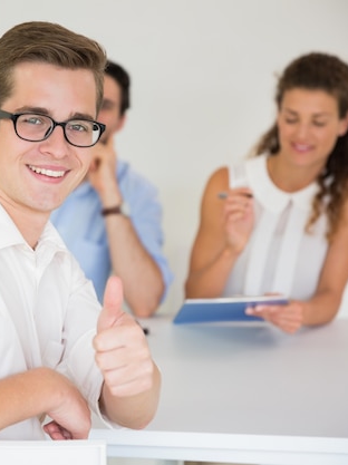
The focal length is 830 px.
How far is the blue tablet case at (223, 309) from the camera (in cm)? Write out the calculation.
Edges: (180, 307), (287, 303)
Physical span ≈ 28.3 cm
Span in pixels = √((287 - 180)² + (307 - 303)²) = 107 px
Depth = focal length × physical span / span in pixels = 830 × 28.3 / 107 = 219.5 cm
